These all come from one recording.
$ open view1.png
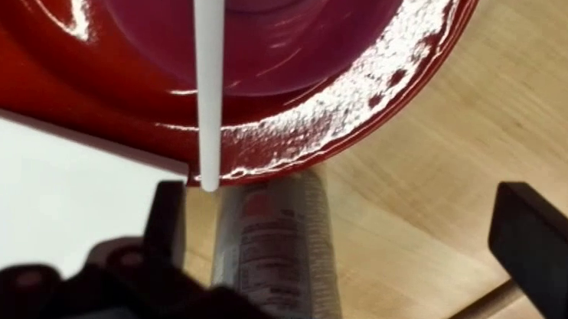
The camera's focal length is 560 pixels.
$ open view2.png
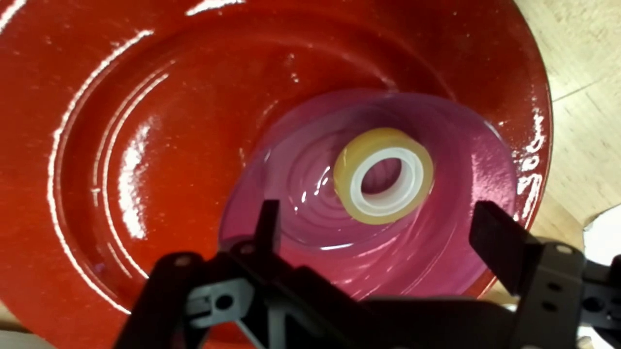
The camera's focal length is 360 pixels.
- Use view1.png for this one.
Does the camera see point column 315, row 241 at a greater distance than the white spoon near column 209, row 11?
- yep
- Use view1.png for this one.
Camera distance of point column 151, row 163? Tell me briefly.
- Somewhere near 28.1 centimeters.
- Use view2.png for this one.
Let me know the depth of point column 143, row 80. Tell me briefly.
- The depth is 13.9 centimeters.
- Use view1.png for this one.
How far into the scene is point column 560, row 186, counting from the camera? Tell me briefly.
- 33.9 centimeters.
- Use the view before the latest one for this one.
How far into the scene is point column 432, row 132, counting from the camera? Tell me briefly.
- Looks like 31.3 centimeters.
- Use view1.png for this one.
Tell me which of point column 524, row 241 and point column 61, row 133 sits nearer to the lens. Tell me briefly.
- Point column 524, row 241, by the look of it.
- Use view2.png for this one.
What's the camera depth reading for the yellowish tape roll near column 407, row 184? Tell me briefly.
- About 17.0 centimeters.
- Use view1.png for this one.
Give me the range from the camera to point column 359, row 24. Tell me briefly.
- I'd estimate 25.7 centimeters.
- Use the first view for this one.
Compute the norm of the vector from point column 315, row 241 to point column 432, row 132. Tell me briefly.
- Around 9.1 centimeters.
